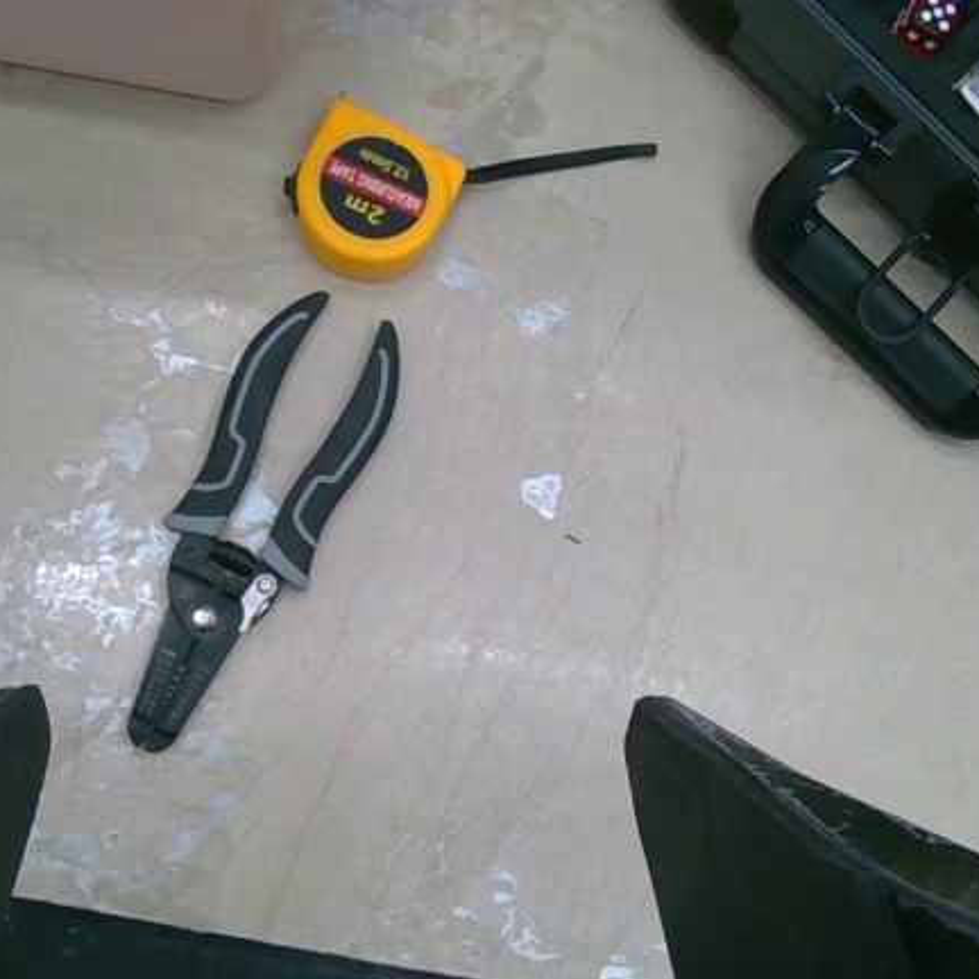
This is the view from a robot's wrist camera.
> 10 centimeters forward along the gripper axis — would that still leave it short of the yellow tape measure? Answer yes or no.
yes
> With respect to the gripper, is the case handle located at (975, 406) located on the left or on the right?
right
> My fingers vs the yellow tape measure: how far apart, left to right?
0.4 centimeters right
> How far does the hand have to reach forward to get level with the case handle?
approximately 21.4 centimeters
